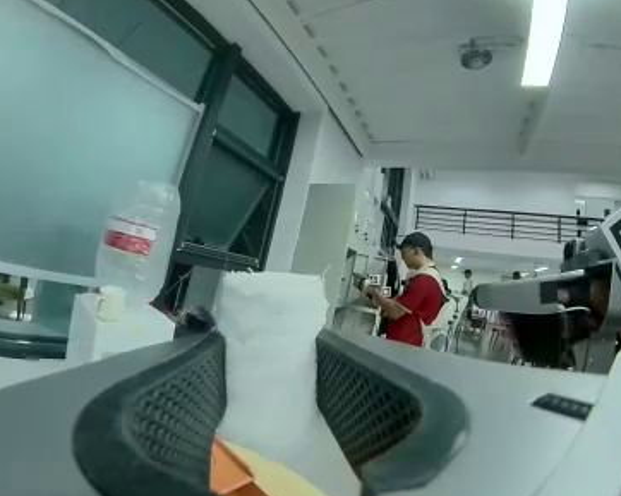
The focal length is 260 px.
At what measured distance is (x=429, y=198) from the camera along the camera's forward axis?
8.371m

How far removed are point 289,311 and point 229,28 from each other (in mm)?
1964

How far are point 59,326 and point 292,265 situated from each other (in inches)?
64.28

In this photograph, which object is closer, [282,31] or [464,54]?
[464,54]

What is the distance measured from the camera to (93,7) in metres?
0.697

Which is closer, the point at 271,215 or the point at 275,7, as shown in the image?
the point at 275,7

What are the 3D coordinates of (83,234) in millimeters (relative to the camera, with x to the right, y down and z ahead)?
(-1094, -34, 968)

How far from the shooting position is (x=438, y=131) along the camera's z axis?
8.667ft

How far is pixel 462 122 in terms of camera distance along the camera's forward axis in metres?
2.373

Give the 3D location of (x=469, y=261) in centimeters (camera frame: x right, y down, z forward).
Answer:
(513.8, 53.9, 805.2)

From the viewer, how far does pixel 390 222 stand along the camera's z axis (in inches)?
270.94

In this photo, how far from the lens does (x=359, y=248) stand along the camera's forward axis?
2.111 metres

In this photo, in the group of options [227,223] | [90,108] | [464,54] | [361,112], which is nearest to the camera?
[90,108]

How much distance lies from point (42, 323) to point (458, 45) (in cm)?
321.4

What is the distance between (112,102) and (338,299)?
1.958 m

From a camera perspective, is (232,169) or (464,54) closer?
(464,54)

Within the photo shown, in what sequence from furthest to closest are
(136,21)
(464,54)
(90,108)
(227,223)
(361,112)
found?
(361,112) → (227,223) → (464,54) → (136,21) → (90,108)

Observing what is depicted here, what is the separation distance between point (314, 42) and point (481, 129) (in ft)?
6.415

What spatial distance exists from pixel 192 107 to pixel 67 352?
1.483 metres

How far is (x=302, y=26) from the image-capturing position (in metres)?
1.537

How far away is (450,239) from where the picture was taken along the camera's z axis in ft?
26.718

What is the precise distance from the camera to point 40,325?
3.098 ft

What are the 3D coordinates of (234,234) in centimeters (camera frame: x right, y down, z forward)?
(-66.0, -11.2, 218.1)
